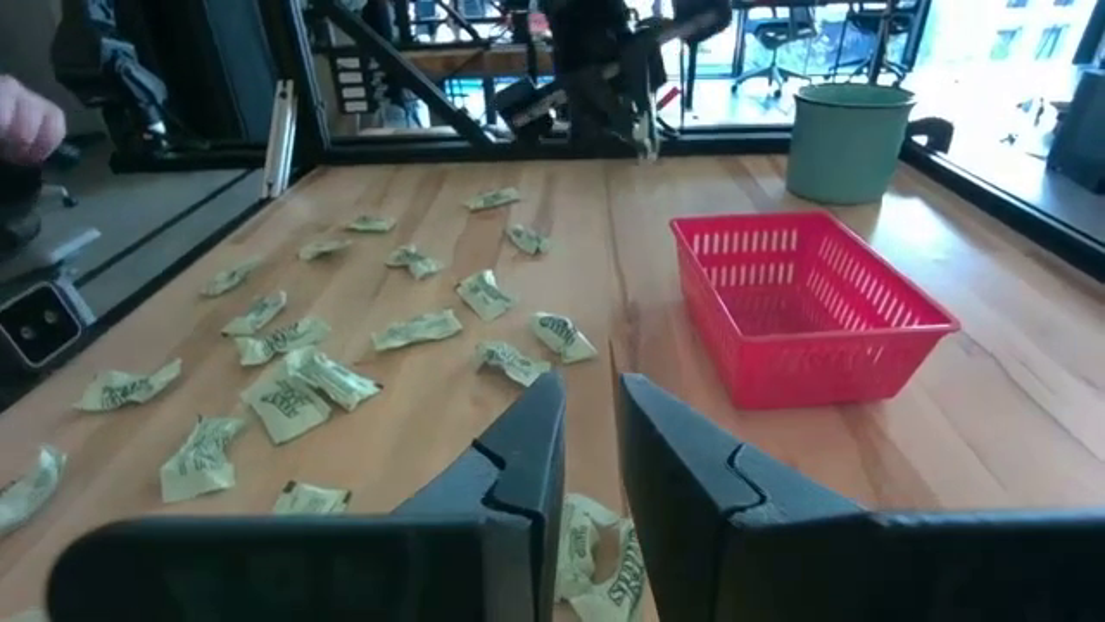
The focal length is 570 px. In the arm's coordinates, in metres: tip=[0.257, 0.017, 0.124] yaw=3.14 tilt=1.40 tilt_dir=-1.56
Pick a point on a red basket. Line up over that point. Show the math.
Red basket: pixel (860, 313)
Going straight down, the gripper lands: below the picture
Offset right in the picture ≈ 0.170 m
Offset up in the picture ≈ 0.209 m
Picture right, in the arm's axes = (cos(yaw), sin(yaw)) = (cos(3.14), sin(3.14)) = (-1.000, 0.002)
Picture up, in the arm's axes = (-sin(yaw), cos(yaw)) = (-0.002, -1.000)
Move = offset right × picture right + offset up × picture up = 0.170 × (-1.000, 0.002) + 0.209 × (-0.002, -1.000) = (-0.170, -0.209) m
Target = tip + move = (0.257, 0.017) + (-0.170, -0.209) = (0.087, -0.192) m
Distance to move = √((-0.170)² + (-0.209)²) = 0.269 m
Already lined up (within 0.02 m)? 0.269 ≥ 0.02, so no
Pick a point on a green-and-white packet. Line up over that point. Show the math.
Green-and-white packet: pixel (116, 387)
Going straight down, the gripper lands: below the picture
Offset right in the picture ≈ -0.282 m
Offset up in the picture ≈ 0.181 m
Picture right, in the arm's axes = (cos(yaw), sin(yaw)) = (cos(3.14), sin(3.14)) = (-1.000, 0.002)
Picture up, in the arm's axes = (-sin(yaw), cos(yaw)) = (-0.002, -1.000)
Move = offset right × picture right + offset up × picture up = -0.282 × (-1.000, 0.002) + 0.181 × (-0.002, -1.000) = (0.282, -0.182) m
Target = tip + move = (0.257, 0.017) + (0.282, -0.182) = (0.539, -0.165) m
Distance to move = √(0.282² + (-0.182)²) = 0.336 m
Already lined up (within 0.02 m)? 0.336 ≥ 0.02, so no
